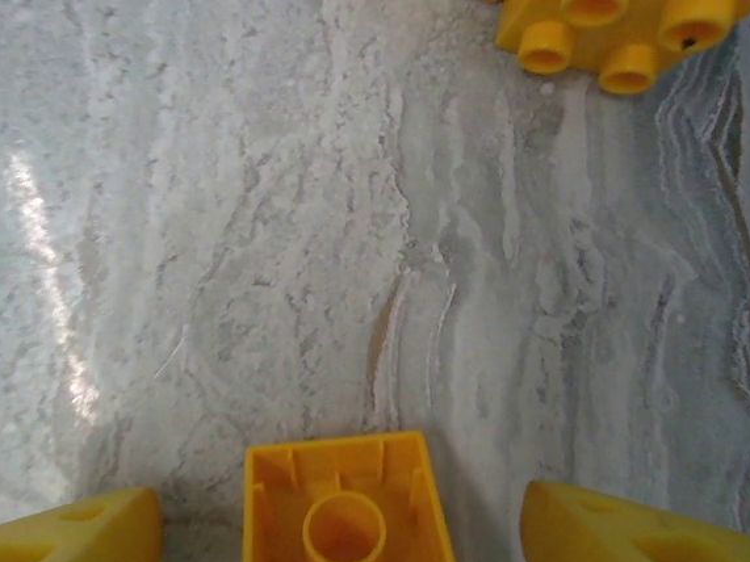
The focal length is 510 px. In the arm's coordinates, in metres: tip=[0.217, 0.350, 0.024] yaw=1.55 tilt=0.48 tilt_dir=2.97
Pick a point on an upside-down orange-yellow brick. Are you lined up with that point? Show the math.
Upside-down orange-yellow brick: pixel (350, 536)
Where the gripper would land: (342, 509)
Gap right in the image ≈ 0.001 m
Gap up in the image ≈ -0.004 m
Image right, in the arm's axes = (cos(yaw), sin(yaw)) = (cos(1.55), sin(1.55)) = (0.021, 1.000)
Image up, in the arm's axes = (-sin(yaw), cos(yaw)) = (-1.000, 0.021)
Move = gap right * image right + gap up * image up = 0.001 * (0.021, 1.000) + (-0.004) * (-1.000, 0.021) = (0.004, 0.001) m
New position = tip + move = (0.217, 0.350) + (0.004, 0.001) = (0.221, 0.351) m
Distance to move = sqrt(0.004^2 + 0.001^2) = 0.004 m
Lined up (within 0.02 m)? 0.004 < 0.02, so yes
